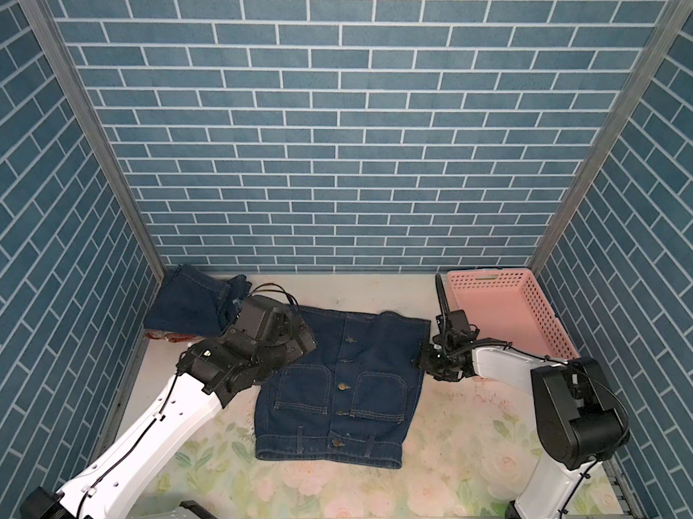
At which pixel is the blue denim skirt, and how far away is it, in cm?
(189, 301), 106.0 cm
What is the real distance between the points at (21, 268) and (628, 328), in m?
1.245
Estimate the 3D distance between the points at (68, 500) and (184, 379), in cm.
16.4
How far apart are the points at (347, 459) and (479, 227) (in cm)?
76.1
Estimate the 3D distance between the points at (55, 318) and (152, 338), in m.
0.295
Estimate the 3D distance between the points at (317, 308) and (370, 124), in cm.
50.5
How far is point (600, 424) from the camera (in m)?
0.506
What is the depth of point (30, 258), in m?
0.733
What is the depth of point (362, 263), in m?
1.257
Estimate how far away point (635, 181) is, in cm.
85.6
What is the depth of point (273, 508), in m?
0.804
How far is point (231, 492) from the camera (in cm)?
82.8
